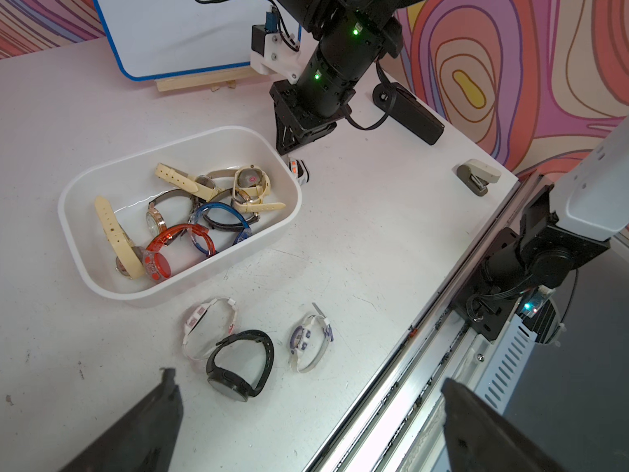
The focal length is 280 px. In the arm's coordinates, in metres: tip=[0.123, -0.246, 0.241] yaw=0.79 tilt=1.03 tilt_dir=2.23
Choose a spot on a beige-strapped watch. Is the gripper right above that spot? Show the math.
Beige-strapped watch: pixel (121, 243)
Spot straight below the gripper: (262, 414)
Offset right in the picture ≈ -0.162 m
Offset up in the picture ≈ 0.145 m
Picture right, in the arm's axes = (cos(yaw), sin(yaw)) = (cos(0.79), sin(0.79)) = (0.704, 0.710)
Picture up, in the arm's axes = (-sin(yaw), cos(yaw)) = (-0.710, 0.704)
Move = offset right × picture right + offset up × picture up = -0.162 × (0.704, 0.710) + 0.145 × (-0.710, 0.704) = (-0.217, -0.013) m
Goal = tip + move = (0.123, -0.246) + (-0.217, -0.013) = (-0.094, -0.259) m
Length of the move = √((-0.217)² + (-0.013)²) = 0.217 m
Lined up (within 0.02 m)? 0.217 ≥ 0.02, so no
